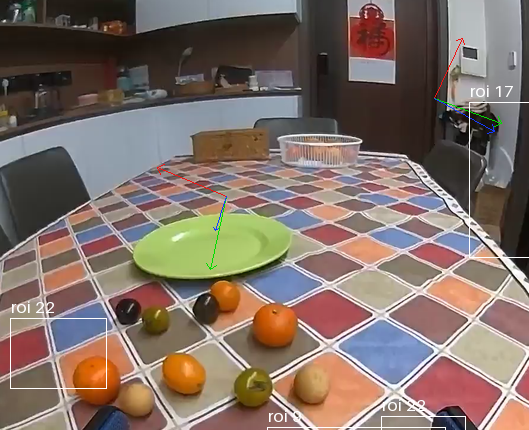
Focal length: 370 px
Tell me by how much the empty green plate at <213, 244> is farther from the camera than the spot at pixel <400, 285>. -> The difference in camera distance, the empty green plate at <213, 244> minus the spot at pixel <400, 285>, is 12cm.
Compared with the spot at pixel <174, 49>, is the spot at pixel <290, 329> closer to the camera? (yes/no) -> yes
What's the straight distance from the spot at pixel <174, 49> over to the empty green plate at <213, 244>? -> The real-world distance between the spot at pixel <174, 49> and the empty green plate at <213, 244> is approximately 228cm.
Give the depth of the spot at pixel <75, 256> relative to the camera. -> The camera's distance to the spot at pixel <75, 256> comes out to 54cm.
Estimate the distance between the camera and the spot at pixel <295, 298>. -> In this image, the depth of the spot at pixel <295, 298> is roughly 38cm.
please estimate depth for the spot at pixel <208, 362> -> The spot at pixel <208, 362> appears at a camera distance of 29cm.
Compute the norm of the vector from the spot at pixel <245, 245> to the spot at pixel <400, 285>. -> A straight line from the spot at pixel <245, 245> to the spot at pixel <400, 285> would be 22cm long.
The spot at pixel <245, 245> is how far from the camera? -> Judging by eye, the spot at pixel <245, 245> is 52cm from the camera.
